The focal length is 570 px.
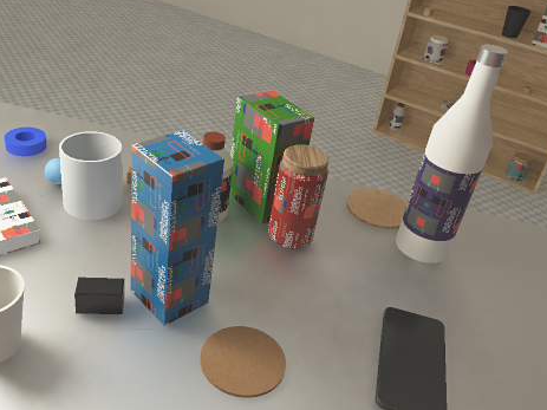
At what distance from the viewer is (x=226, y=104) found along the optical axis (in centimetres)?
287.3

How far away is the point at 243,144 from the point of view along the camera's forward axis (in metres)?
0.83

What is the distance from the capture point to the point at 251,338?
0.66 meters

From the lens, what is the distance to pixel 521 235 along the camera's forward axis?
36.34 inches

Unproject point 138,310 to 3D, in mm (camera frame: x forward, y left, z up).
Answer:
(672, 159, -124)

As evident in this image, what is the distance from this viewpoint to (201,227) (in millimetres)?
613

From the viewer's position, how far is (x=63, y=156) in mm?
750

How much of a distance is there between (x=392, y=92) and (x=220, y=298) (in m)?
2.23

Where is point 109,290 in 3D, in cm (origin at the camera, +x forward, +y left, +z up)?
(64.6, 18.7, -9.7)

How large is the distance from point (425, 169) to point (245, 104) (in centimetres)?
26.0

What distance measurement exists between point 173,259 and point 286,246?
0.760ft

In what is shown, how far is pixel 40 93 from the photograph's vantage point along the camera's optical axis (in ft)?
8.82

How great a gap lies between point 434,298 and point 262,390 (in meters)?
0.29

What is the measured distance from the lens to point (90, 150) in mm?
821

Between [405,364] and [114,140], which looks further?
[114,140]
